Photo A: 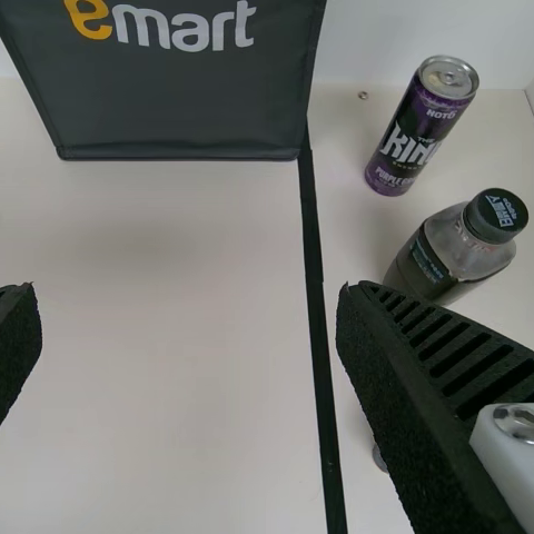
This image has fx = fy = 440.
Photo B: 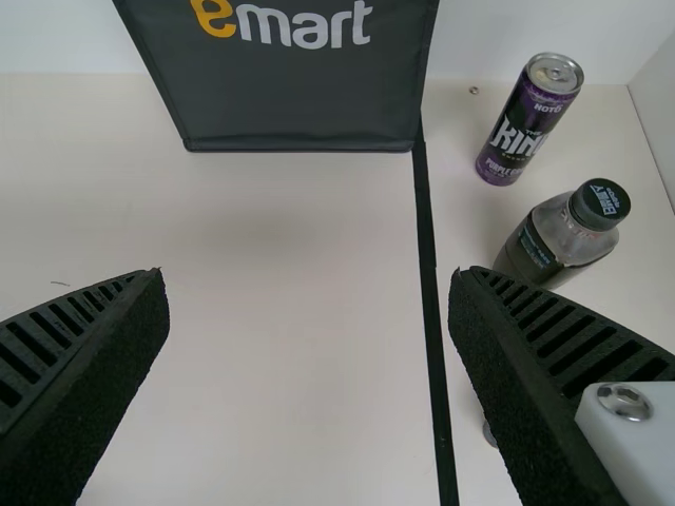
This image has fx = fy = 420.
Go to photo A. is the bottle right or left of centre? right
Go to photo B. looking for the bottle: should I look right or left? right
